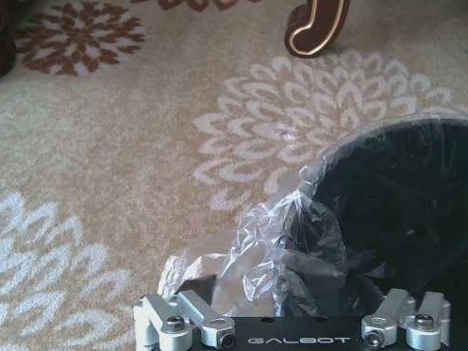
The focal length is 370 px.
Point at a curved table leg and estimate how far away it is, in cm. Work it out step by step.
Pixel: (322, 10)
Edges: (304, 5), (344, 19)
Size in the image = √((344 - 304)² + (19 - 5)²) = 42 px
Real size ≈ 6.9 cm
Distance from the camera = focal length × real size / size in the image = 370 × 6.9 / 42 = 60.8 cm
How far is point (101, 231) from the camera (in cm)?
45.5
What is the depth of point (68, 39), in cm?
65.4
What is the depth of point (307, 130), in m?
0.566
